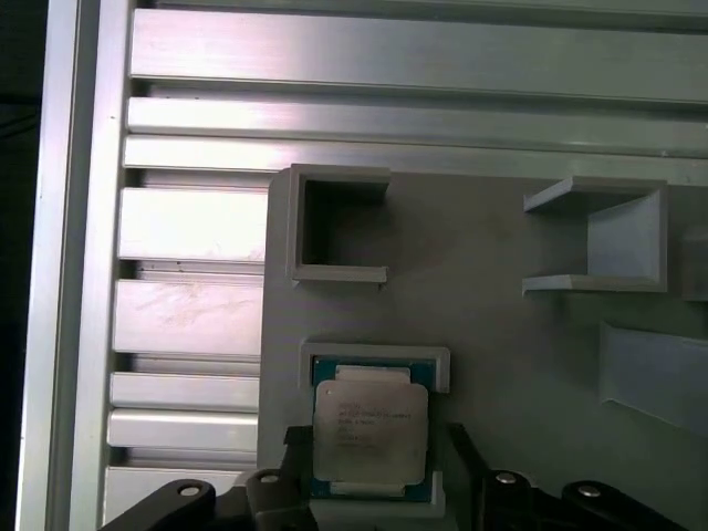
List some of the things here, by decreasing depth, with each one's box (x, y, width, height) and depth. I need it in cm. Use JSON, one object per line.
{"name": "gray plastic bracket", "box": [681, 227, 27, 75], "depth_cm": 18.1}
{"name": "gray plastic bracket", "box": [299, 342, 151, 52], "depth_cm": 16.9}
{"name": "silver computer processor", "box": [313, 379, 115, 112], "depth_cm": 16.5}
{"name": "gray plastic bracket", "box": [283, 165, 108, 119], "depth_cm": 16.1}
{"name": "gray plastic bracket", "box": [522, 177, 146, 116], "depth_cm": 15.8}
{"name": "gray plastic bracket", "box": [600, 324, 108, 113], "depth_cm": 15.1}

